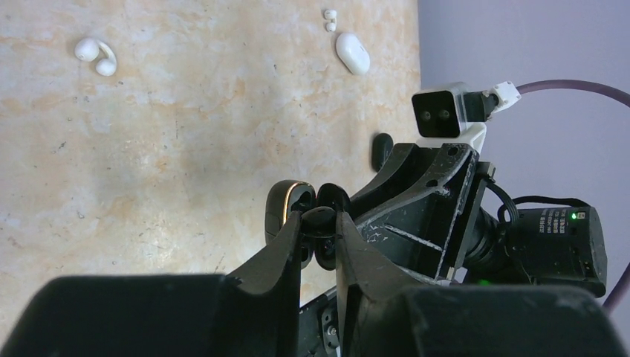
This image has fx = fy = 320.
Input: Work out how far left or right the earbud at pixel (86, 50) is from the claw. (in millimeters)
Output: left by 169 millimeters
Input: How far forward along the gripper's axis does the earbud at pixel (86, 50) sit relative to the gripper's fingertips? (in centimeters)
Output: 13.6 centimeters
